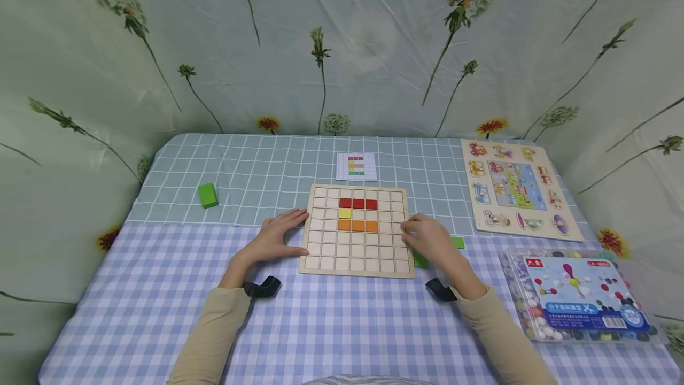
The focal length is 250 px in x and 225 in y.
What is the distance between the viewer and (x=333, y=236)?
517mm

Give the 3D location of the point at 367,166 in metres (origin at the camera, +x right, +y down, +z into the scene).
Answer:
(0.054, -0.072, 0.625)

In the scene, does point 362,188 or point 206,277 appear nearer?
point 206,277

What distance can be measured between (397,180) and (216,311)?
45.6 cm

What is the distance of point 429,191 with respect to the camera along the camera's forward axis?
59.5 centimetres

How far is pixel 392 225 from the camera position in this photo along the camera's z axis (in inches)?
21.04

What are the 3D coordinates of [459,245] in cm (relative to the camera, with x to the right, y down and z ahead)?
(23.6, 12.3, 52.0)

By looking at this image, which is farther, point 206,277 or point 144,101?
point 144,101

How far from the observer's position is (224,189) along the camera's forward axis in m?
0.574

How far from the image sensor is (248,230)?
523 millimetres

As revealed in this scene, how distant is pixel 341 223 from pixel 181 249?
32.3 centimetres

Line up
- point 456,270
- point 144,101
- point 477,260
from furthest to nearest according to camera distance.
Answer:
point 144,101, point 477,260, point 456,270

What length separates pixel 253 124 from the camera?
0.710 meters

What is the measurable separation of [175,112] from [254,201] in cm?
35.6

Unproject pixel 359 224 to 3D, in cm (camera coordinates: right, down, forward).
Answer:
(2.9, 7.5, 53.3)

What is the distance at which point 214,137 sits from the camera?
663 mm

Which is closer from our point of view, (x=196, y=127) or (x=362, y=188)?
(x=362, y=188)

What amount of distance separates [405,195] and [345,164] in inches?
6.66

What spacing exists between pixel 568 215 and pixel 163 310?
2.753ft

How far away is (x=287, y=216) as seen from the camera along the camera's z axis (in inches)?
20.35

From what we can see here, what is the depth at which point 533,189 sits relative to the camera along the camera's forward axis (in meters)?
0.596

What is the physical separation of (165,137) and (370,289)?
0.682m

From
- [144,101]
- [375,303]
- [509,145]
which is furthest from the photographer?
[509,145]
